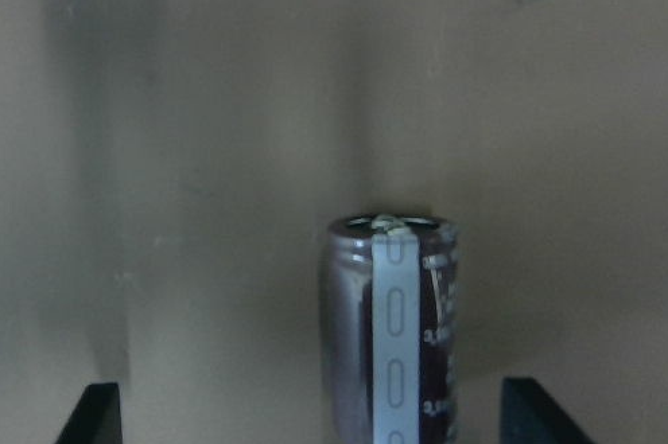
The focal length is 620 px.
<question>What 3D move, in the hand's own frame, puts the fingertips on the capacitor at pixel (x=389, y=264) in centimeters?</question>
<answer>Should be 1.8 centimeters right, 3.9 centimeters up and 1.6 centimeters back.</answer>
